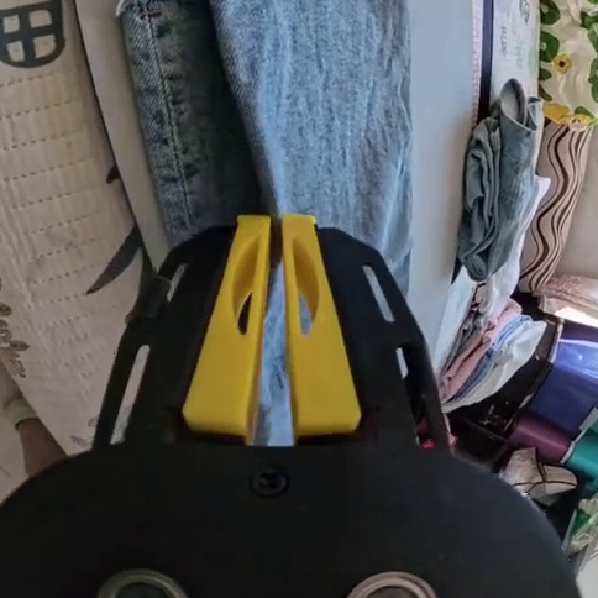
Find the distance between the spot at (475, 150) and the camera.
About 391 millimeters
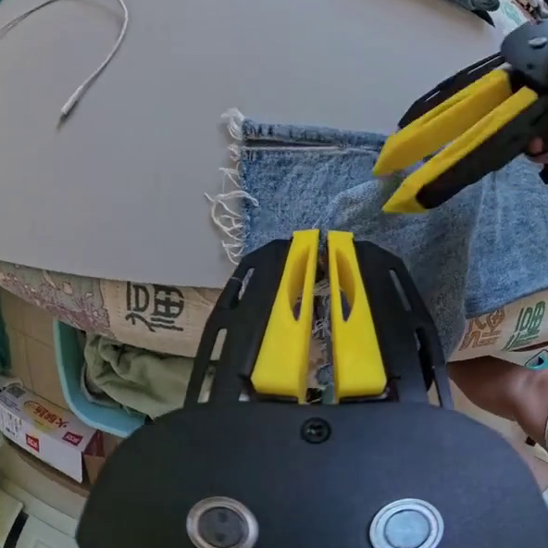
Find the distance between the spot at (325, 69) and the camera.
About 187 millimeters
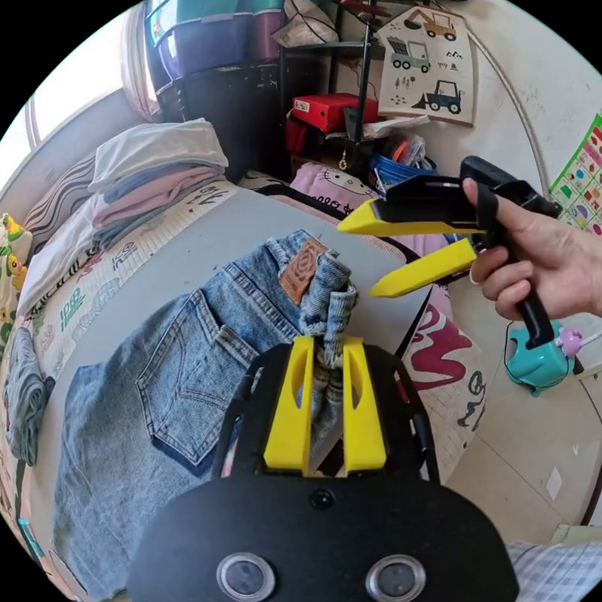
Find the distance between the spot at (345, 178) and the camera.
About 825 millimeters
